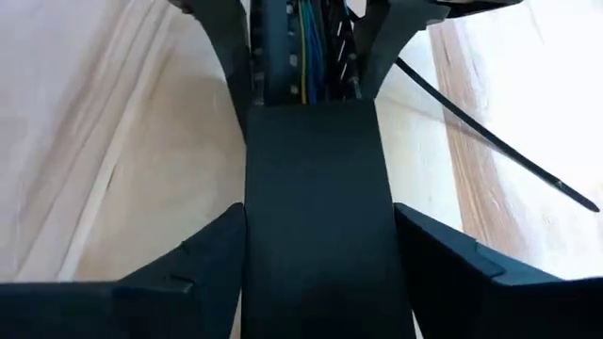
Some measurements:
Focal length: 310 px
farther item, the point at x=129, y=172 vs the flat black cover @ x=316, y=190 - The point at x=129, y=172
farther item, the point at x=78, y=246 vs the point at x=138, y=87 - The point at x=138, y=87
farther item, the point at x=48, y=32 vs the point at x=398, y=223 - The point at x=48, y=32
